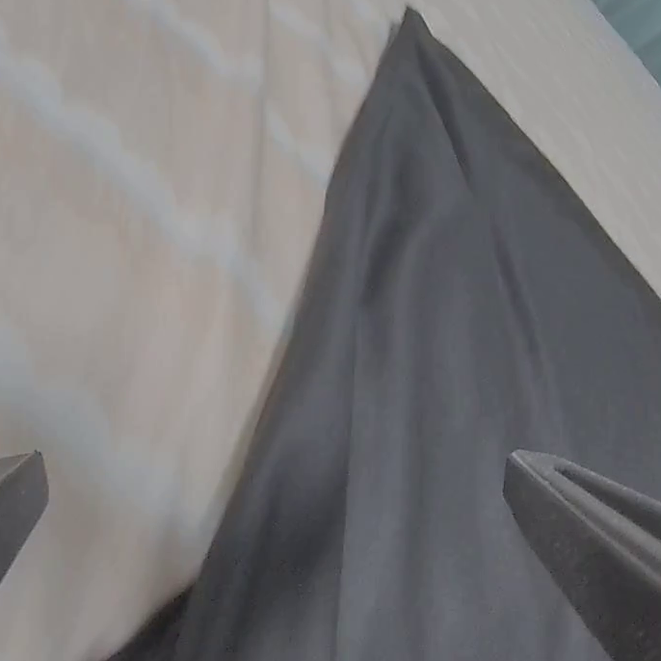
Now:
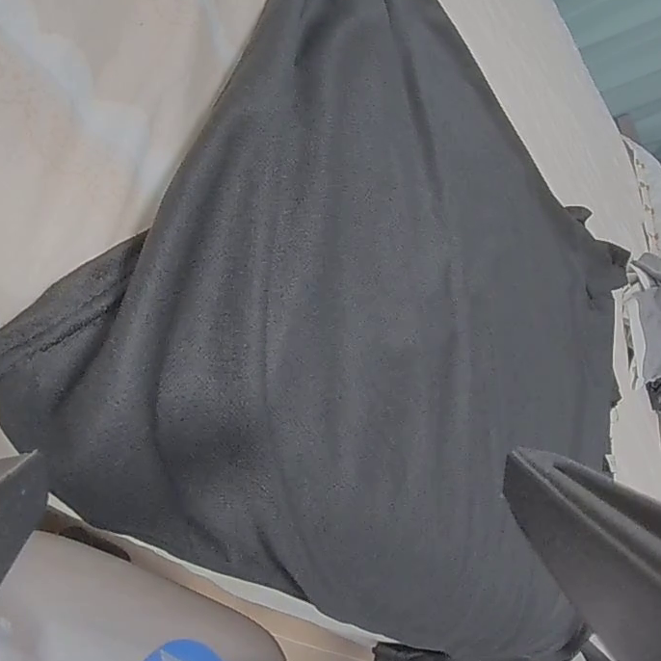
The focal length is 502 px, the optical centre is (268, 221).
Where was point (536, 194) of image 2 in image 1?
[654, 320]
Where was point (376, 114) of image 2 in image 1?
[466, 333]
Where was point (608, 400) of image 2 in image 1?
out of view
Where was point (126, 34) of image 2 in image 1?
[145, 348]
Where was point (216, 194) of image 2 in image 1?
[267, 539]
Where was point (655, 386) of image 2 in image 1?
out of view
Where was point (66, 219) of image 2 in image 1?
[94, 598]
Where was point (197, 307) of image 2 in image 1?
out of view
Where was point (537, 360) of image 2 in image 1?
out of view
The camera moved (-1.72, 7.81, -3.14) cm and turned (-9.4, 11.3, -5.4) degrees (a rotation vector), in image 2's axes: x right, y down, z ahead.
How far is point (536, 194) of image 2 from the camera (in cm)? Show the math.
Match in image 1: (654, 320)
Lens distortion: too large to triangulate
Depth by eye ≈ 45.0 cm
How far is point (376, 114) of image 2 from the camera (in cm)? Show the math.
Match in image 1: (466, 333)
Lens distortion: too large to triangulate
Depth by eye ≈ 26.6 cm
